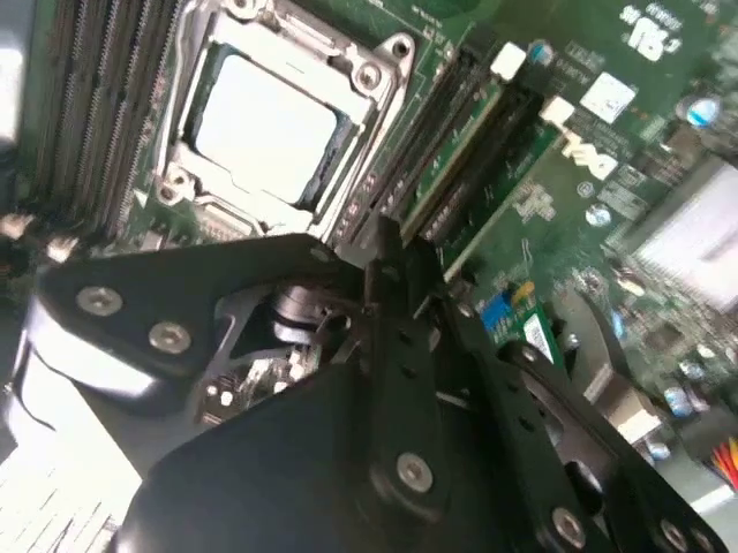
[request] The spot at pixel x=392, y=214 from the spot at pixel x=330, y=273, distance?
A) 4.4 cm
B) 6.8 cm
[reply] B
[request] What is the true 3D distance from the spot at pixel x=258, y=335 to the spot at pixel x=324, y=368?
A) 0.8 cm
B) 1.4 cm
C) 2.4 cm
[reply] C
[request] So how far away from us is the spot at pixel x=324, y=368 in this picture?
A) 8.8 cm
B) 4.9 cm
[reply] A
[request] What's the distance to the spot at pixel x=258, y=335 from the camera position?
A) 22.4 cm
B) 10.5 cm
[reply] B
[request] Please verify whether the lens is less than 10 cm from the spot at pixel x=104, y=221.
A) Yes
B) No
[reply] B
